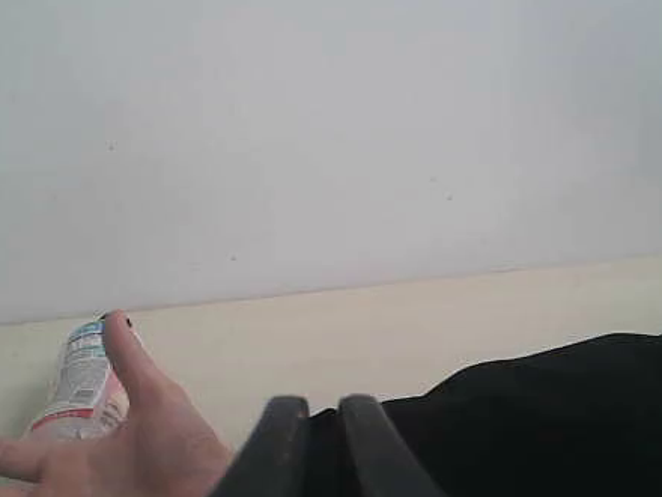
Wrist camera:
[request] Which is closest to the camera between the spot at 104,20 and the spot at 567,464?
[reply] The spot at 567,464
[request] How much distance separates the camera from the spot at 503,309?
[reply] Around 64.9 cm
[request] Depth to the spot at 464,240, please.
[reply] Around 71.0 cm
[request] Determine the distance from the spot at 370,234 to the spot at 464,240.
[reply] Around 8.9 cm
[request] Depth of the spot at 119,161 from the viewer?
[reply] Around 68.2 cm
[request] Where along the depth axis is the spot at 581,140, counting from the camera?
[reply] Around 67.0 cm
[request] How far off is the spot at 104,20 from the spot at 567,464?
[reply] Around 53.4 cm
[request] What's the depth of the spot at 370,234 in this frame?
[reply] Around 70.9 cm
